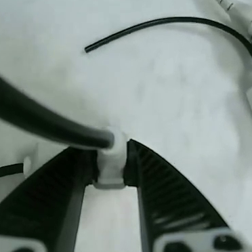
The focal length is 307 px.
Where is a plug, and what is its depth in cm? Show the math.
Pixel: (108, 169)
Edges: (97, 157), (126, 159)
Size in pixels = √((126 - 97)² + (159 - 157)²) = 29 px
Actual size ≈ 1.2 cm
Distance = focal length × actual size / size in pixels = 307 × 1.2 / 29 = 12.7 cm
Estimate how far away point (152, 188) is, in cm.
10.2
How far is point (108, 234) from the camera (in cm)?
16.5
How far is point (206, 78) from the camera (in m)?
0.195
